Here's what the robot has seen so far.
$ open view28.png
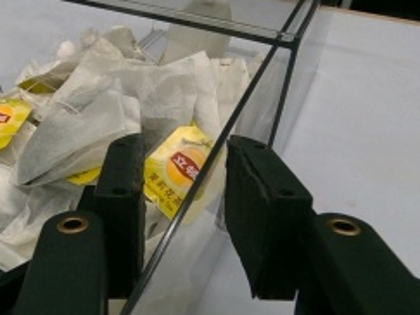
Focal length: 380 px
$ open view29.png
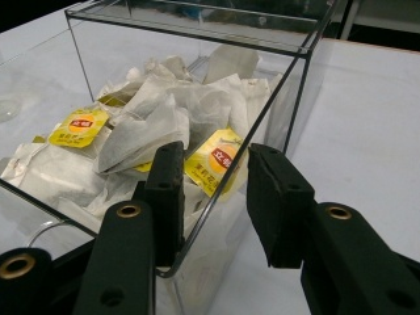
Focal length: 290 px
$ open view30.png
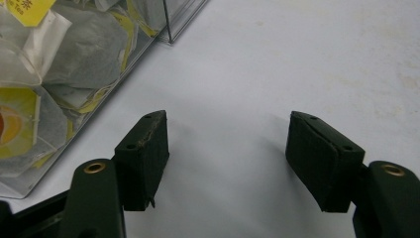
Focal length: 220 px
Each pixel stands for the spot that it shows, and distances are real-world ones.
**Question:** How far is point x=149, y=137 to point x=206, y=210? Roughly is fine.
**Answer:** 5 cm

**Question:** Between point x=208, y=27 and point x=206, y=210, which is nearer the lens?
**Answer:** point x=206, y=210

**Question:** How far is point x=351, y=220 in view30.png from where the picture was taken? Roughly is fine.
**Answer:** 8 cm

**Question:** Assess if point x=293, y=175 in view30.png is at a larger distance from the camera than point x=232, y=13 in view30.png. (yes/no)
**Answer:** no

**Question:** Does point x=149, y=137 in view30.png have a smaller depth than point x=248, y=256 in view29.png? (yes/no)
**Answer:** yes

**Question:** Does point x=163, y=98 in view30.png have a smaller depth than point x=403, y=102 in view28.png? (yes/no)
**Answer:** yes

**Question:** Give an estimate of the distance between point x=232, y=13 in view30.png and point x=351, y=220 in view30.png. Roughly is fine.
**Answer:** 15 cm

